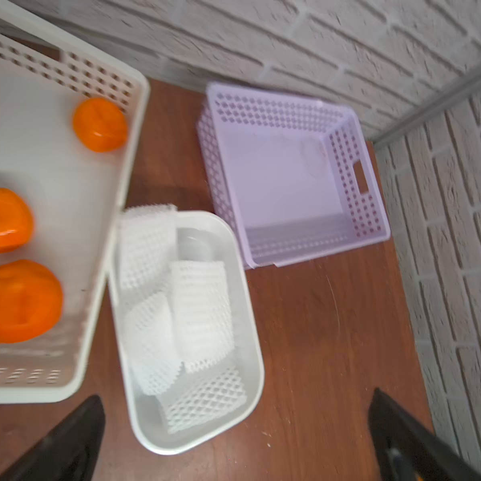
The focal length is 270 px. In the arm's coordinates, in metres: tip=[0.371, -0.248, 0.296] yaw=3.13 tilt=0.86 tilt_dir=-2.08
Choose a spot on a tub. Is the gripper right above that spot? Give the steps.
Tub: at (255, 353)
Going straight down, the gripper lands at: (134, 351)
Offset right in the picture ≈ 0.147 m
Offset up in the picture ≈ -0.007 m
Picture right, in the arm's axes = (cos(yaw), sin(yaw)) = (cos(3.13), sin(3.13)) = (-1.000, 0.012)
Picture up, in the arm's axes = (-sin(yaw), cos(yaw)) = (-0.012, -1.000)
Move = offset right * picture right + offset up * picture up = 0.147 * (-1.000, 0.012) + (-0.007) * (-0.012, -1.000) = (-0.147, 0.009) m
New position = tip + move = (0.371, -0.248) + (-0.147, 0.009) = (0.224, -0.239) m
Length of the move = sqrt((-0.147)^2 + 0.009^2) = 0.147 m
Lined up (within 0.02 m)? 0.147 >= 0.02, so no
